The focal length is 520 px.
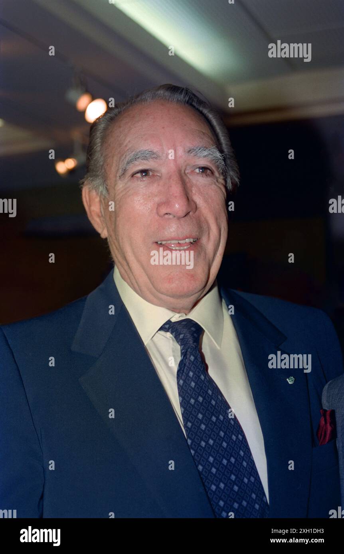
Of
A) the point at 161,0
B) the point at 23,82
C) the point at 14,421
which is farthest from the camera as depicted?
the point at 23,82

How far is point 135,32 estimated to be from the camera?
2180 mm

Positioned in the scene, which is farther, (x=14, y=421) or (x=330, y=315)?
(x=330, y=315)

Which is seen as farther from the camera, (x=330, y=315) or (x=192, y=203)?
(x=330, y=315)

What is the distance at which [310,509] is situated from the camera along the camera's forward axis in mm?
1387

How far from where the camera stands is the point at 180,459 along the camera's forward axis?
123 centimetres

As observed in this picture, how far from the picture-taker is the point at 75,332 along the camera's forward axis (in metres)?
1.35

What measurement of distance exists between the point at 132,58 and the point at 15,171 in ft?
2.51

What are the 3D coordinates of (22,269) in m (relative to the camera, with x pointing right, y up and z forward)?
(-0.67, 0.03, 2.30)

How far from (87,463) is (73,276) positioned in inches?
58.8

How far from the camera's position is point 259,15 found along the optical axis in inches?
73.8

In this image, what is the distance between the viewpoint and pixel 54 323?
1.36 metres

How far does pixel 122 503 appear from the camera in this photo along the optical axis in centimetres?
122

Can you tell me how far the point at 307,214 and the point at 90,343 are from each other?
5.65 ft

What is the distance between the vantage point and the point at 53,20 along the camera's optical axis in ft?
6.75

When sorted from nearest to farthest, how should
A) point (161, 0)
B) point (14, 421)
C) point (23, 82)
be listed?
point (14, 421) < point (161, 0) < point (23, 82)

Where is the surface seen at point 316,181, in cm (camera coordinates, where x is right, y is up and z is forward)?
(74, 49, 266)

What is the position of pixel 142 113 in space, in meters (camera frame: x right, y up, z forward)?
(-0.08, 0.44, 1.39)

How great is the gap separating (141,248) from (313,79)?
1.48m

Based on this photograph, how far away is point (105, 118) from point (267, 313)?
0.77 metres

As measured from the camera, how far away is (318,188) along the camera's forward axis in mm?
2707

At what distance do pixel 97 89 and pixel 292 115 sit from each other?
3.25 feet

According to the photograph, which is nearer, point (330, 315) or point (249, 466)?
point (249, 466)
